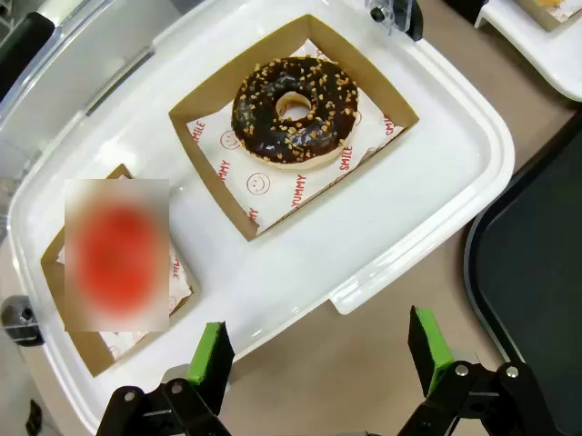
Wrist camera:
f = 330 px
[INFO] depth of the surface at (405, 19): 20 cm
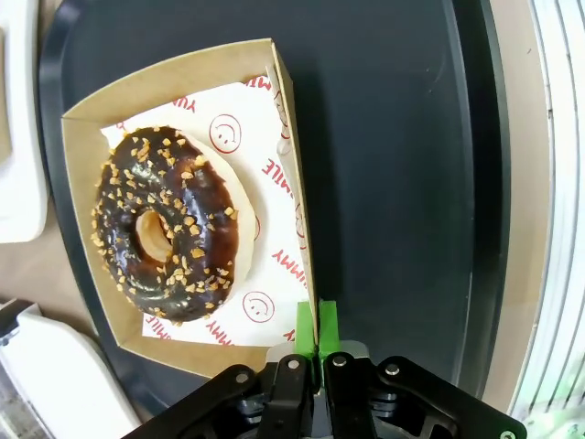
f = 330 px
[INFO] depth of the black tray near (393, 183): 15 cm
